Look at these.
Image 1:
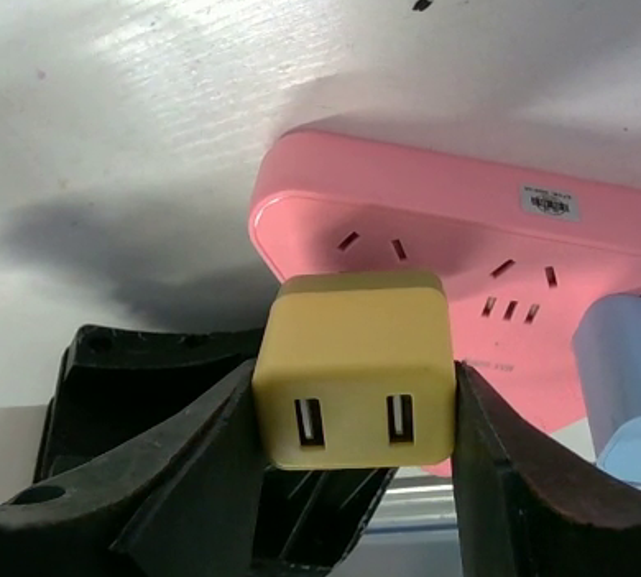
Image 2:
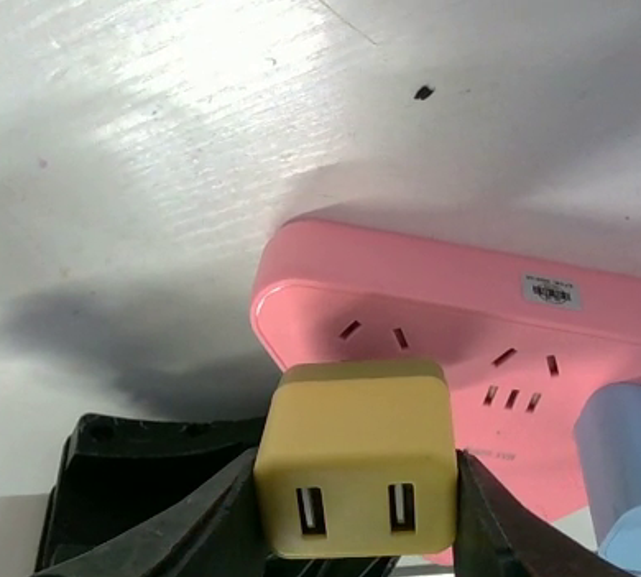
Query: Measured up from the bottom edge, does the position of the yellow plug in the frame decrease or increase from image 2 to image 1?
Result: increase
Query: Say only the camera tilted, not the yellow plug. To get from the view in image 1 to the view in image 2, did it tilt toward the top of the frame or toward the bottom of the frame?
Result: toward the top of the frame
